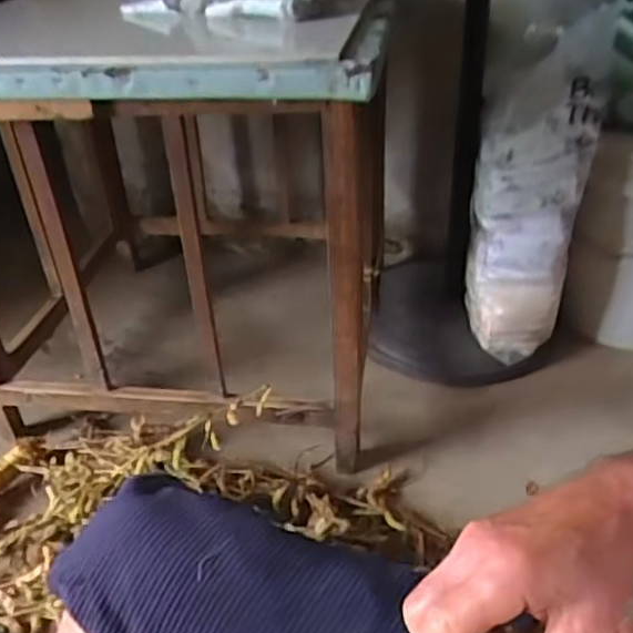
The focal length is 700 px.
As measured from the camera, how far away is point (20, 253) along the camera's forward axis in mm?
1282

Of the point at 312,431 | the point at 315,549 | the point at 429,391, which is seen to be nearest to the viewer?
the point at 315,549

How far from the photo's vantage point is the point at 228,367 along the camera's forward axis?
131.9cm

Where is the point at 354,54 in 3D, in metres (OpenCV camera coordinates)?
(0.041, -0.287, 0.766)

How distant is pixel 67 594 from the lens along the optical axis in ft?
1.482

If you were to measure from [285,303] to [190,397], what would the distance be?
1.761ft

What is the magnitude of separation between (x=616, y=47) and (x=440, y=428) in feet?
2.268

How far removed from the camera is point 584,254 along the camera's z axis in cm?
123.6

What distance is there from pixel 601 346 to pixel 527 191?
38.4cm

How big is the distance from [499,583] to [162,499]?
10.05 inches

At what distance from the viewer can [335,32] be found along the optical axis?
0.958 m

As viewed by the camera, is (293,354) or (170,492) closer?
(170,492)

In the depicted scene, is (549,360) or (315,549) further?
(549,360)

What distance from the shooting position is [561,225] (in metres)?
1.173

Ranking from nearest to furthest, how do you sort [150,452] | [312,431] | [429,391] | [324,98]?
[324,98], [150,452], [312,431], [429,391]

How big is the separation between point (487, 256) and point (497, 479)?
390 mm

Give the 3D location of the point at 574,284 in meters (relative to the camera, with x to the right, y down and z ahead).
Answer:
(0.457, -0.057, 1.247)

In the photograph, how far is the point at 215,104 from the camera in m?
0.803

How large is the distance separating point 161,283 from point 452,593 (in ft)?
4.459

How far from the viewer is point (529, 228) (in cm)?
117.8

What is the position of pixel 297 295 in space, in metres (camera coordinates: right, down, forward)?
(-0.043, -0.048, 1.582)

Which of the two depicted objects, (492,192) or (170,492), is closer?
(170,492)

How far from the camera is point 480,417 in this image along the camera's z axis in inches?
48.29
